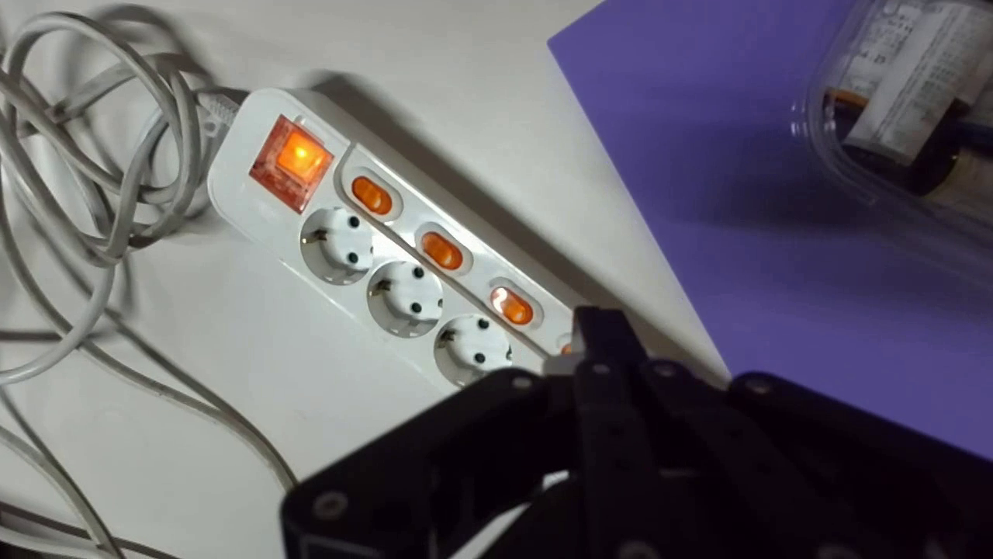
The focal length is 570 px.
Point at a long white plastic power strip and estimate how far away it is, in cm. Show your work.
Pixel: (370, 231)
Edge pixels: (341, 309), (437, 185)
Size in the image = √((437 - 341)² + (309 - 185)²) = 157 px
Actual size ≈ 7.8 cm
Depth = focal length × actual size / size in the image = 570 × 7.8 / 157 = 28.3 cm
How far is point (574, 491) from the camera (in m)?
0.091
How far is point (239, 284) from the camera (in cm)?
34.3
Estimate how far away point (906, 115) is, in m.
0.203
